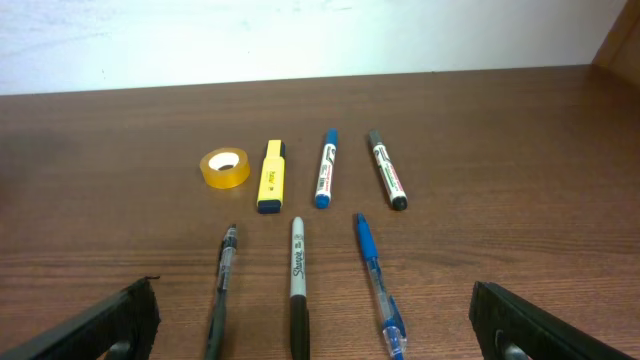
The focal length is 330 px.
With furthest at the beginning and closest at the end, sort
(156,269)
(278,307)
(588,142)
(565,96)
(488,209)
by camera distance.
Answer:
(565,96)
(588,142)
(488,209)
(156,269)
(278,307)

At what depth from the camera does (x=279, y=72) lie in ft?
1.952

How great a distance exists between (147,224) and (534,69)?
68.8 centimetres

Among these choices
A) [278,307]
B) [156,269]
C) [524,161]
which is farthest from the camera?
[524,161]

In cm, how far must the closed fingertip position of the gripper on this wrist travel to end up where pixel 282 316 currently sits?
17.2

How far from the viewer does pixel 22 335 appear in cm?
24.4

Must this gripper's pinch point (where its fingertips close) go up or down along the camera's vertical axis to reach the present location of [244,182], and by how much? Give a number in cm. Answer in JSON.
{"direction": "up", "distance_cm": 3.1}

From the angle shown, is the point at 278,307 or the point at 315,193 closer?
the point at 278,307

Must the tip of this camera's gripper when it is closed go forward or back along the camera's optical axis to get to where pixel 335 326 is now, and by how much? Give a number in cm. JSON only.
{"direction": "forward", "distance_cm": 14.6}

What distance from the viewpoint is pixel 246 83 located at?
59.2 centimetres

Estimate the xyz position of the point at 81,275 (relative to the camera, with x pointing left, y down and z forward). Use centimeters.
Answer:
(20.8, 8.5, 28.3)

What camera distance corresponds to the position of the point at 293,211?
33.6 cm

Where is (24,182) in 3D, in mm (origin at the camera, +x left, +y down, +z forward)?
(353, 4, 388)

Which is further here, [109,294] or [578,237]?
[578,237]

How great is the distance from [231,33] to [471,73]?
17.13 inches

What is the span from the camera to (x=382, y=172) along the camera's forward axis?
0.361m

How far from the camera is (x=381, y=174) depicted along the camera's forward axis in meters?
0.375

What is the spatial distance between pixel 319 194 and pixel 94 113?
43.0 centimetres

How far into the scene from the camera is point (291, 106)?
516mm

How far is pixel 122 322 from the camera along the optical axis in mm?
77

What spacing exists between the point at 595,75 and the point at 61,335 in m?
0.777

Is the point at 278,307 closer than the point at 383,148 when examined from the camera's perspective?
Yes

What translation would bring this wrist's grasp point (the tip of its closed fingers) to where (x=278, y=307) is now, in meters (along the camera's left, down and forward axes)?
(0.030, 0.066, 0.160)

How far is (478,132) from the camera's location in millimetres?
440

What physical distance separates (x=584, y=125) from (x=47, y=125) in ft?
2.588

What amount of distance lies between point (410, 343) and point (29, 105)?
0.695 metres

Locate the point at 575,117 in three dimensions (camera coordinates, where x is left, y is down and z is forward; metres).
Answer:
(-0.372, -0.089, 0.463)
